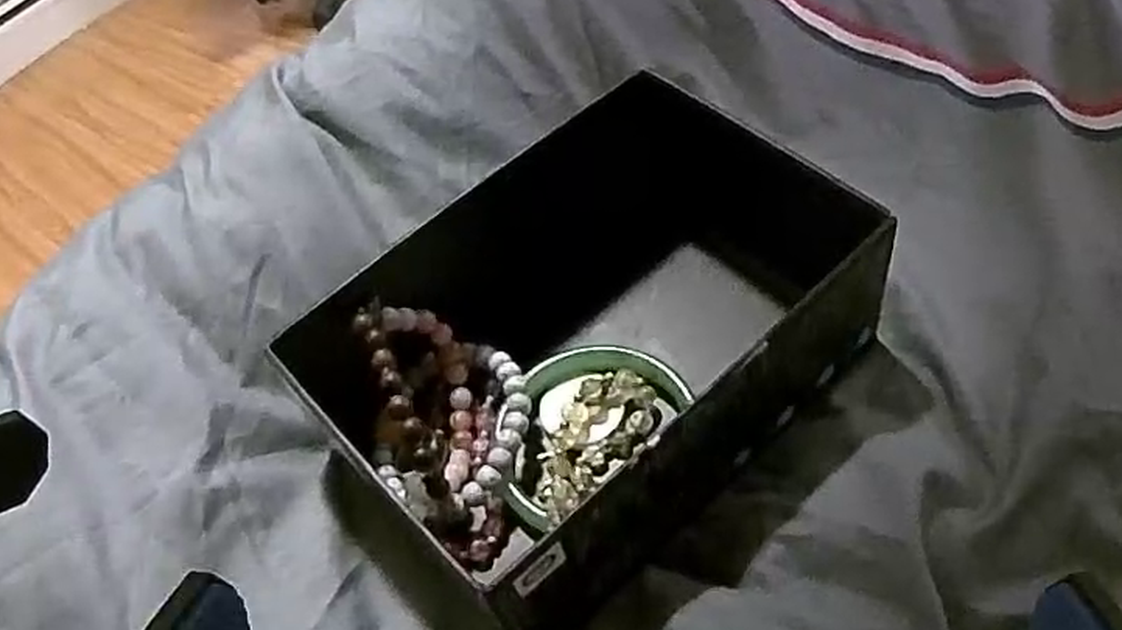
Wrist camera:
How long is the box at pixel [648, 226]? Maybe 0.195 m.
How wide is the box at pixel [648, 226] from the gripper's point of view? 0.132 m
